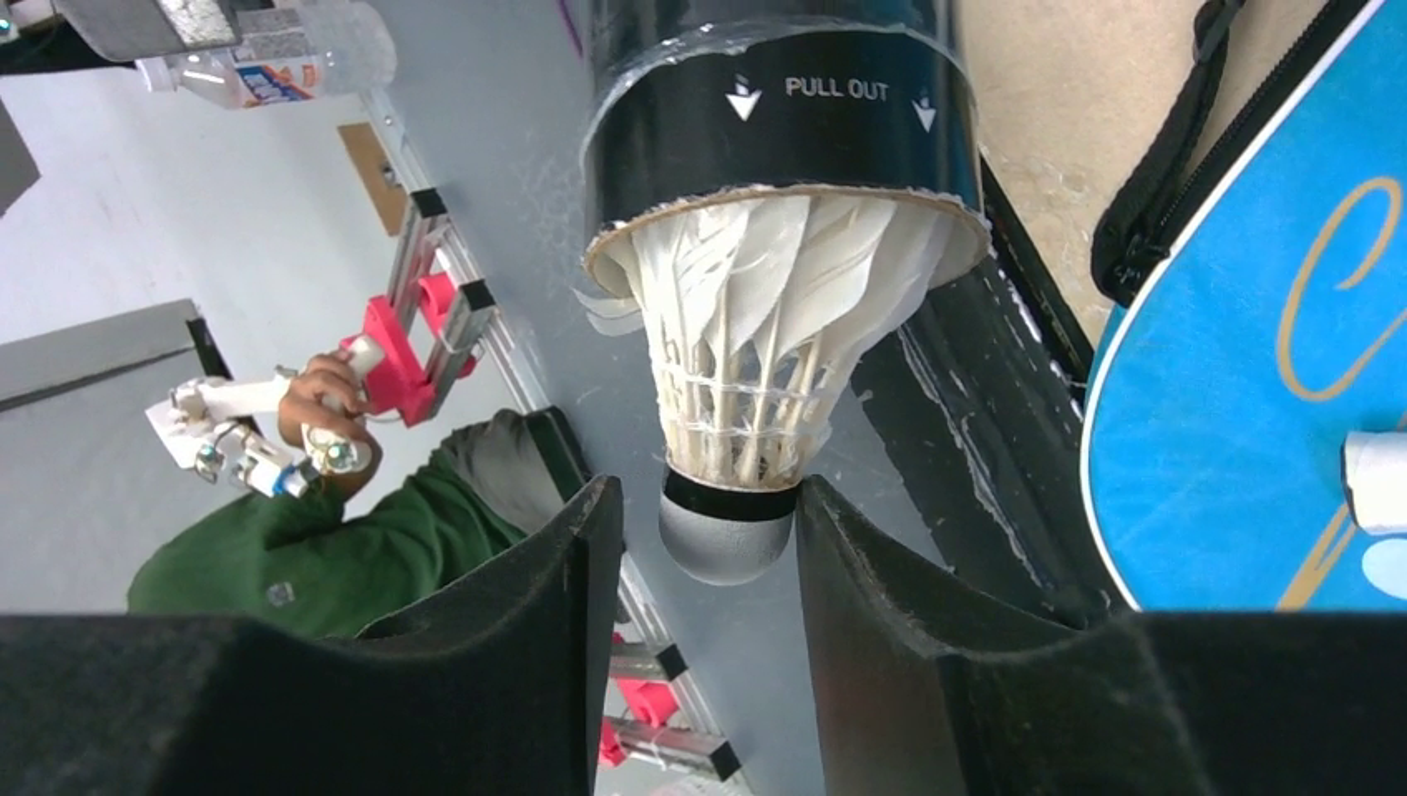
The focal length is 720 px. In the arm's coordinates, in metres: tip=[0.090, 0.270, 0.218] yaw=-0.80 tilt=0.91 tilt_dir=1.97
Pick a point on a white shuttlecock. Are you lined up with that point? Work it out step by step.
White shuttlecock: pixel (769, 282)
Going straight down, the gripper lands at: (1128, 252)
Offset right in the picture ≈ 0.018 m (as if seen from straight overhead; perspective puts the point's pixel left of the landing spot)
Offset up in the picture ≈ 0.052 m (as if seen from straight overhead; perspective puts the point's pixel below the landing spot)
Picture right, in the arm's axes = (cos(yaw), sin(yaw)) = (cos(-0.80), sin(-0.80)) = (0.697, -0.717)
Picture up, in the arm's axes = (-sin(yaw), cos(yaw)) = (0.717, 0.697)
Move = offset right * picture right + offset up * picture up = 0.018 * (0.697, -0.717) + 0.052 * (0.717, 0.697) = (0.050, 0.023) m
Target = tip + move = (0.090, 0.270) + (0.050, 0.023) = (0.140, 0.293) m
Length of the move = sqrt(0.050^2 + 0.023^2) = 0.055 m
Lined up (within 0.02 m)? 0.055 >= 0.02, so no
